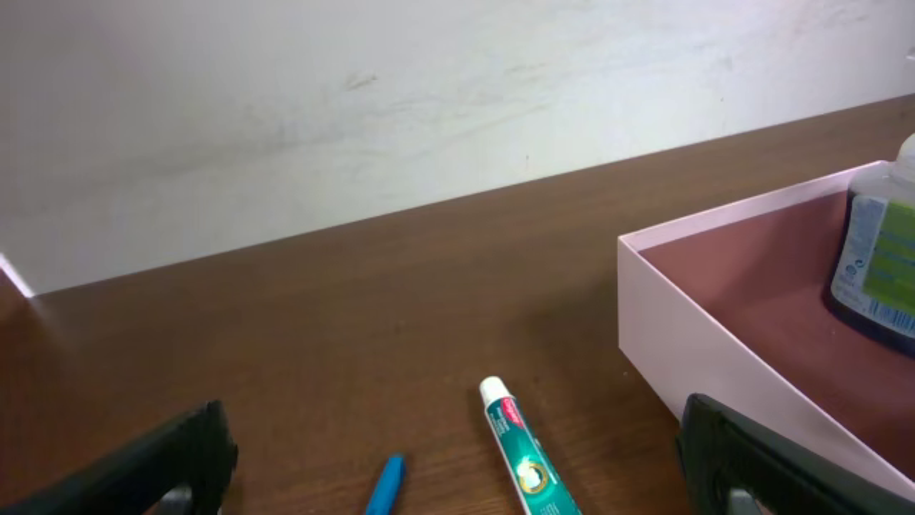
Query: How far is the toothpaste in front of your fingers, counting only the gripper's forward direction?
A: 7 in
B: 3 in
C: 4 in
D: 2 in
Result: C: 4 in
Query: To aim at the toothpaste, where should the TCP go, across and up or down?
A: left: 2 in, then up: 5 in
B: right: 2 in, then down: 5 in
C: right: 2 in, then up: 5 in
D: left: 2 in, then down: 5 in
Result: B: right: 2 in, then down: 5 in
